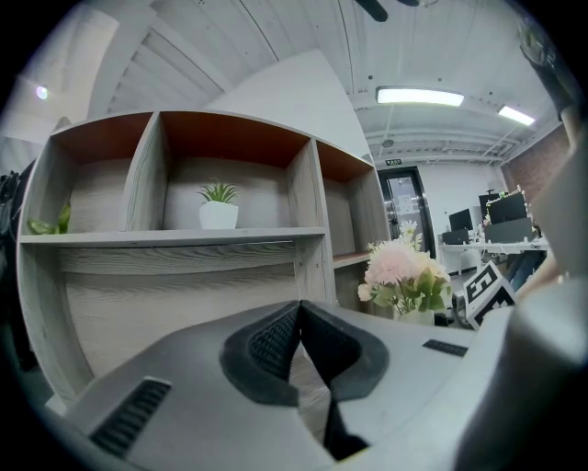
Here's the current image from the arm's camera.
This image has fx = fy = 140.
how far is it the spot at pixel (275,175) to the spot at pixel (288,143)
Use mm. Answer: 102 millimeters.
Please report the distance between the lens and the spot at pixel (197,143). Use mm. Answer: 226 millimeters.
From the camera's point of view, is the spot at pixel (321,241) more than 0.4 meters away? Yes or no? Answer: No.
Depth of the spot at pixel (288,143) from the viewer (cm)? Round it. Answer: 28 centimeters.
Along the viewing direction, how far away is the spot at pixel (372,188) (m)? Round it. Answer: 0.40 meters.
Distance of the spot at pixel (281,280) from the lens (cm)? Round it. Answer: 33 centimeters.
